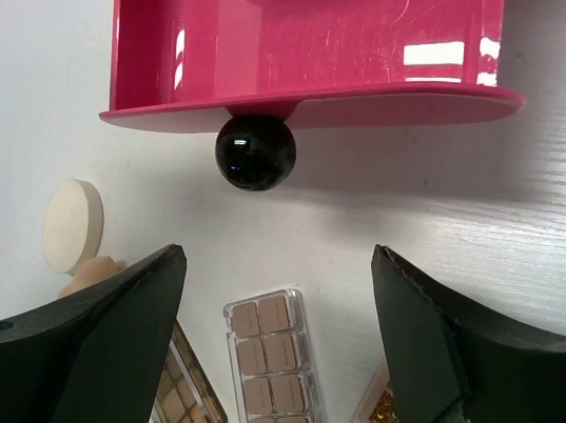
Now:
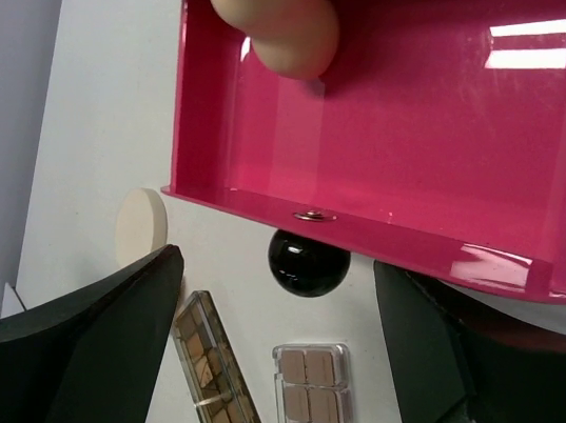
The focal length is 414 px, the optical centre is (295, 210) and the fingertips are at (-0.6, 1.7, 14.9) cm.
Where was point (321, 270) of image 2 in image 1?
[267, 162]
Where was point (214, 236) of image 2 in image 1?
[155, 214]
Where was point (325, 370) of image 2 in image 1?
[279, 315]
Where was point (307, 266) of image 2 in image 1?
[253, 158]
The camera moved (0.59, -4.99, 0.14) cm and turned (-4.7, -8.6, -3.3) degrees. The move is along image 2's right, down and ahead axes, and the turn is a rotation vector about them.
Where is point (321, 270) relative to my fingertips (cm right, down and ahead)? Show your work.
Match in image 1: (267, 162)
Lens distortion: small
With the camera's turn undone = (267, 162) rotated by (4.7, 8.6, 3.3) degrees = (333, 127)
Parallax in y = 127 - 270 = -143 px
Pixels from centre = 127 - 210 = -83 px
Depth = (focal length · move down - pixels from centre · move ahead) / parallax = (414 · (-4.99) - (-83) · 0.14) / (-143) = (-2065.86 - (-11.62)) / (-143) = -2054.24 / (-143) = 14.4 cm
Right of the camera = (x - centre x) · depth / focal length = (321 - 295) · 14.4 / 414 = 0.9 cm
Down from the camera = (y - centre y) · depth / focal length = (270 - 210) · 14.4 / 414 = 2.1 cm
Offset = (right, down, depth) - fingertips = (0.9, 2.1, 14.4) - (-0.6, 1.7, 14.9) = (1.5, 0.4, -0.5) cm
Between the fingers? yes
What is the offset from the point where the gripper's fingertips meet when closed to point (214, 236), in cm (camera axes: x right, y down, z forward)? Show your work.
Match in image 1: (155, 214)
Lens distortion: small
With the camera's turn undone = (155, 214) rotated by (4.7, 8.6, 3.3) degrees = (222, 174)
Parallax in y = 174 - 236 = -62 px
Pixels from centre = 174 - 210 = -36 px
Depth = (focal length · move down - pixels from centre · move ahead) / parallax = (414 · (-4.99) - (-36) · 0.14) / (-62) = (-2065.86 - (-5.04)) / (-62) = -2060.82 / (-62) = 33.2 cm
Right of the camera = (x - centre x) · depth / focal length = (214 - 295) · 33.2 / 414 = -6.5 cm
Down from the camera = (y - centre y) · depth / focal length = (236 - 210) · 33.2 / 414 = 2.1 cm
Offset = (right, down, depth) - fingertips = (-6.5, 2.1, 33.2) - (-0.6, 1.7, 14.9) = (-5.9, 0.4, 18.3) cm
Between the fingers? no
